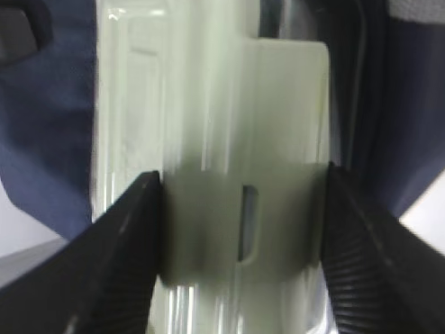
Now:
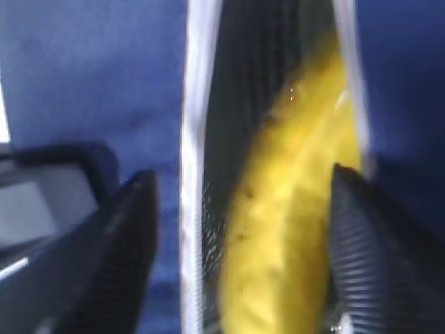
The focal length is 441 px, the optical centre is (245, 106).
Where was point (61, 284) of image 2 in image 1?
on the gripper
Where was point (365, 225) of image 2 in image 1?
on the gripper
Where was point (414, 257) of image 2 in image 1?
on the gripper
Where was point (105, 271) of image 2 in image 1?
on the gripper
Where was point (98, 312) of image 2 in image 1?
on the gripper
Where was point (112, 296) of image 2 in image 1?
on the gripper
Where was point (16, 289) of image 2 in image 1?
on the gripper
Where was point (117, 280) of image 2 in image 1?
on the gripper
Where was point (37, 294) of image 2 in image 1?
on the gripper
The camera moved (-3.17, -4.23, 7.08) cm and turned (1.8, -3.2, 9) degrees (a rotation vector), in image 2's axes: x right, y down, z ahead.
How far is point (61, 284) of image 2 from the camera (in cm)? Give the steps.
In image 1: it moves with the camera, so can't triangulate
Estimated depth ~ 6.9 cm
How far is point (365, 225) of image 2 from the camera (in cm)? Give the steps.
In image 1: it moves with the camera, so can't triangulate
Estimated depth ~ 9.0 cm
